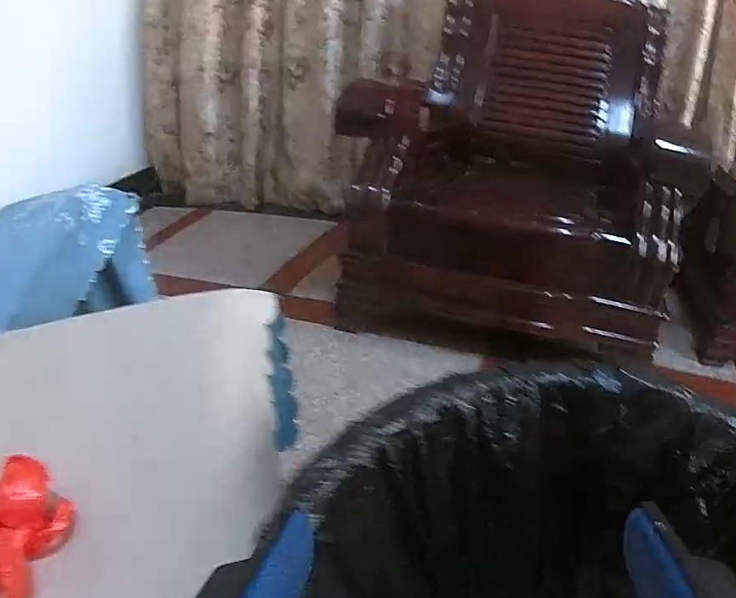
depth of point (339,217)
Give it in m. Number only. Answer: 2.081
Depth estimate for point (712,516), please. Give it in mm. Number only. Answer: 261
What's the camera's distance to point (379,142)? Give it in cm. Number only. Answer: 122.8
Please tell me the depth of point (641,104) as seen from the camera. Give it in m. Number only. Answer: 1.320
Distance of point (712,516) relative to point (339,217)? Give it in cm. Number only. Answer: 191.0
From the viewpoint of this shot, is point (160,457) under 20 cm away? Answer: No.
